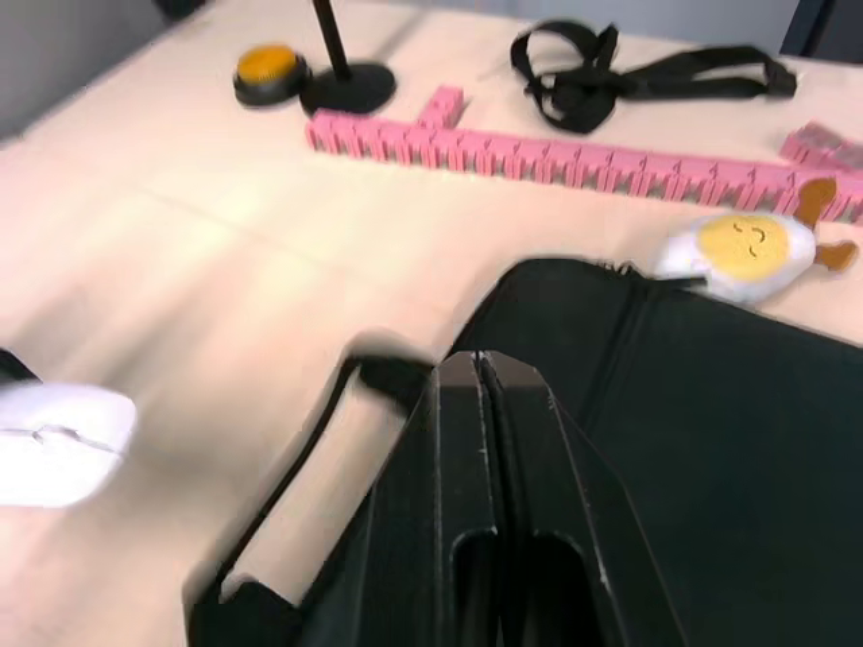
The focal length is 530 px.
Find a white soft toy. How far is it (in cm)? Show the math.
Position in the image: (750, 255)
Edges: (739, 213), (768, 295)
Apparent span = sqrt((768 - 739)^2 + (295 - 213)^2) = 87 px
Actual span: about 5.5 cm
Depth = focal length * actual span / apparent span = 530 * 5.5 / 87 = 33.5 cm
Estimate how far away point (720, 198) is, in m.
0.379
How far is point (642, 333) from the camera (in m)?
0.303
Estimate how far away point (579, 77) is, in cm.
47.8
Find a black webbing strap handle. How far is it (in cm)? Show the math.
Position in the image: (583, 93)
Edges: (518, 70), (751, 98)
Apparent span = sqrt((751 - 518)^2 + (98 - 70)^2) = 235 px
Actual span: about 20.9 cm
Depth = focal length * actual span / apparent span = 530 * 20.9 / 235 = 47.1 cm
